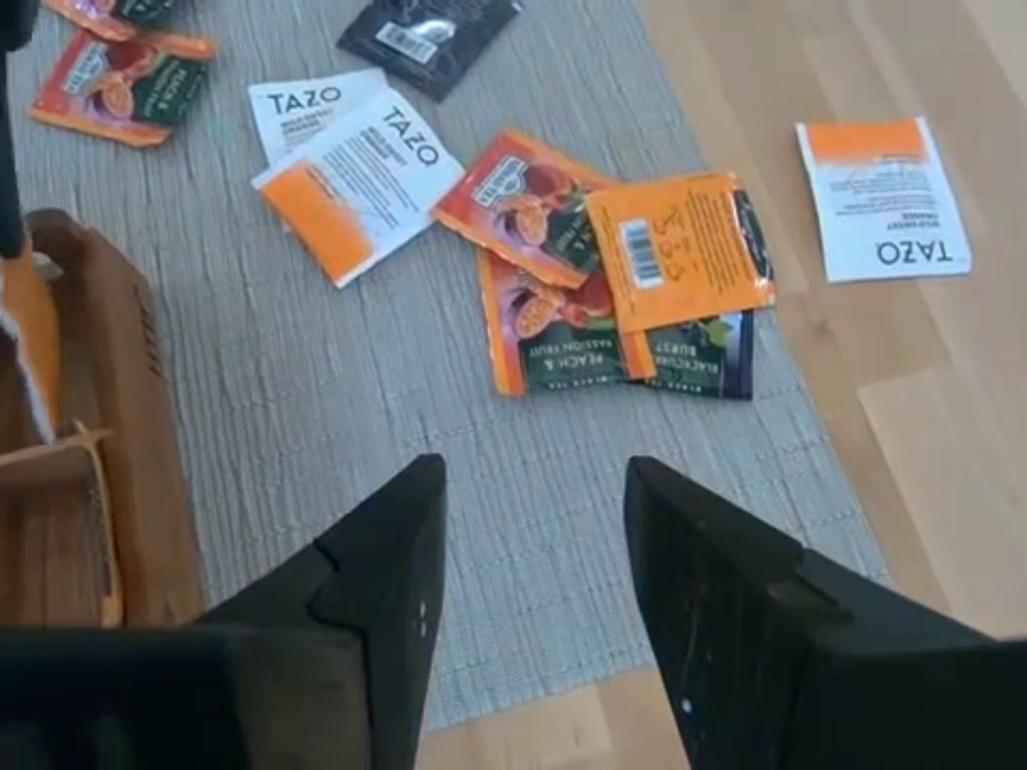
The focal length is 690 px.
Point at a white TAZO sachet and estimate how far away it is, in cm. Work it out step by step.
Location: (298, 105)
Endpoints: (258, 125), (383, 89)
Size in the image = √((383 − 258)² + (125 − 89)²) = 130 px
Actual size ≈ 6.3 cm
Depth = focal length × actual size ÷ size in the image = 690 × 6.3 ÷ 130 = 33.4 cm
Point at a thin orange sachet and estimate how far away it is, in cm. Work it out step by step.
Location: (679, 234)
Endpoints: (668, 180), (696, 319)
Size in the image = √((696 − 668)² + (319 − 180)²) = 142 px
Actual size ≈ 6.4 cm
Depth = focal length × actual size ÷ size in the image = 690 × 6.4 ÷ 142 = 31.1 cm
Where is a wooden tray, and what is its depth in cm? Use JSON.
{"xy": [41, 531], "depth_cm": 26.5}
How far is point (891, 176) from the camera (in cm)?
32.3
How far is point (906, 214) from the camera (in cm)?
31.6
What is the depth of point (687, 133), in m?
0.33
